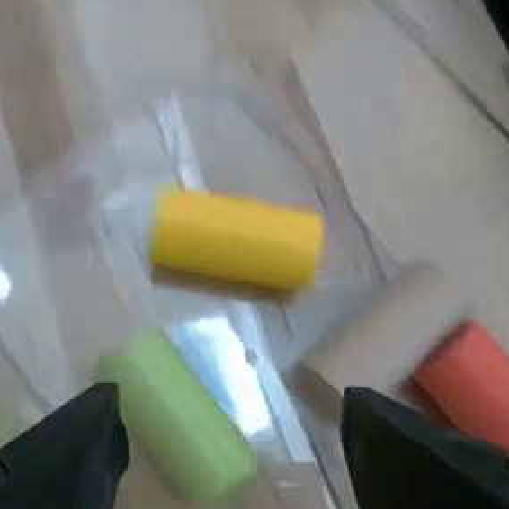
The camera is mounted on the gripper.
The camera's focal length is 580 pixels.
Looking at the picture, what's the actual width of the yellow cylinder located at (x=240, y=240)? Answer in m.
about 0.029 m
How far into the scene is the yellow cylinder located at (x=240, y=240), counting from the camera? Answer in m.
about 0.208 m
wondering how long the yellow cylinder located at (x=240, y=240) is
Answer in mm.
about 60 mm
